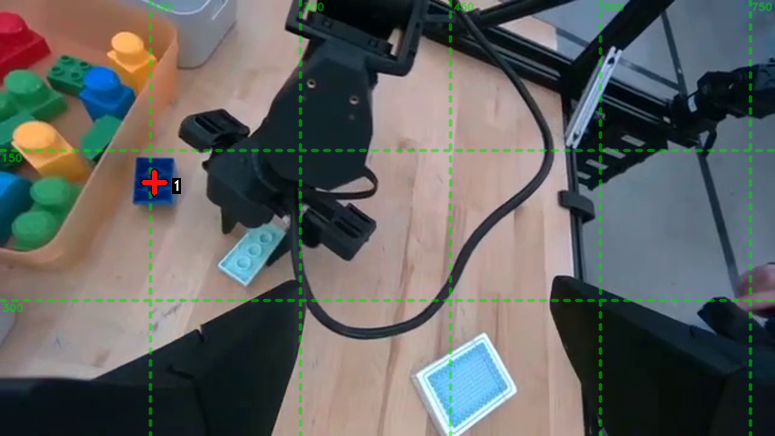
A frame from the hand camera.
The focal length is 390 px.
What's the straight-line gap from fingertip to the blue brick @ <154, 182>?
~0.342m.

